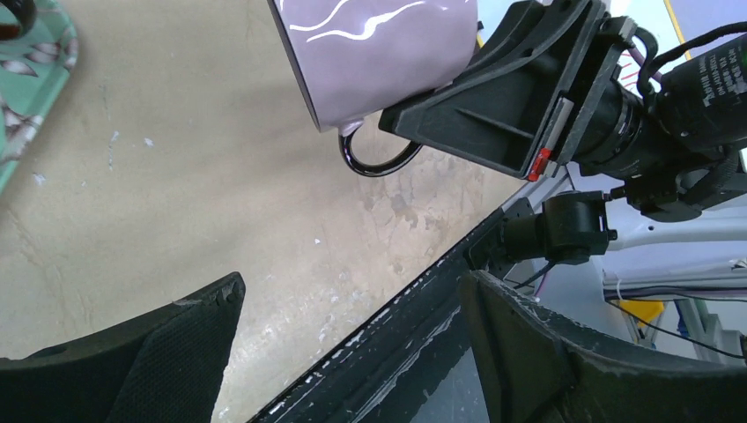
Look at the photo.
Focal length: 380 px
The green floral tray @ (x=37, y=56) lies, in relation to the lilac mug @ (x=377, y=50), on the left side of it in the image.
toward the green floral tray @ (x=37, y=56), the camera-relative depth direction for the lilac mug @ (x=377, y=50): farther
